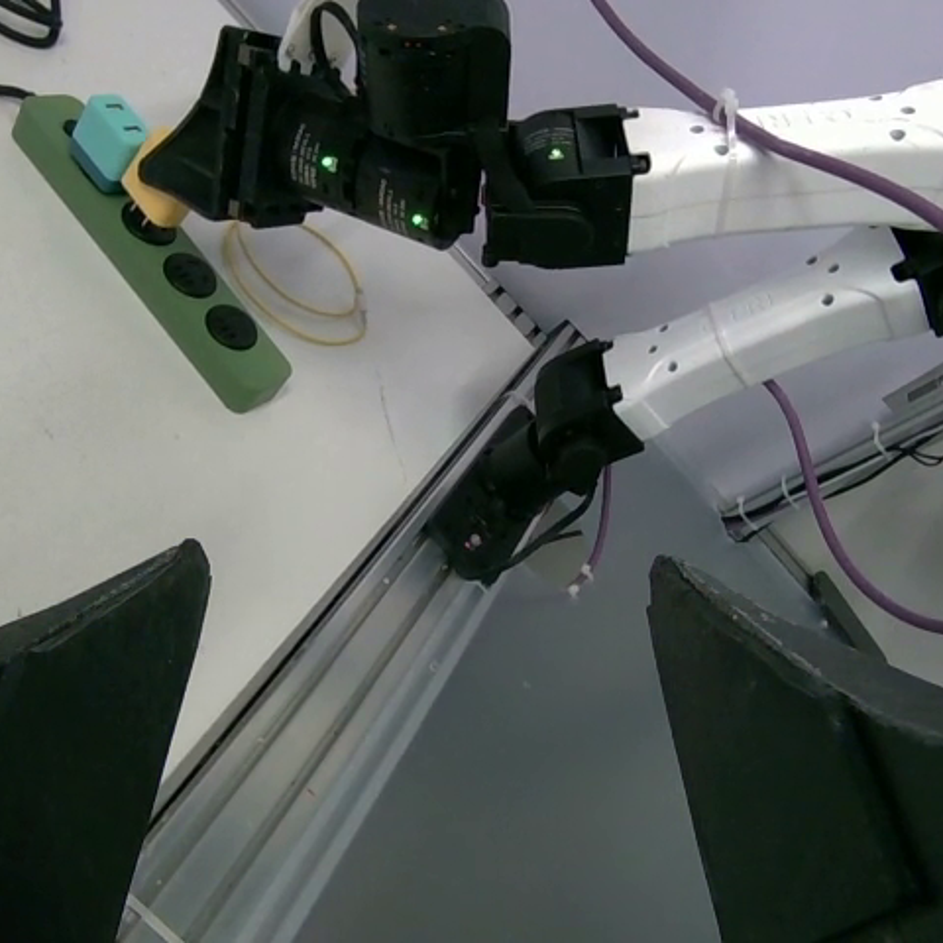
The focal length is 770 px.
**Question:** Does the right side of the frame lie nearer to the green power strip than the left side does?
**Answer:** No.

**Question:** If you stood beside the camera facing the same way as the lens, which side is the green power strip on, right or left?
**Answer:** Left.

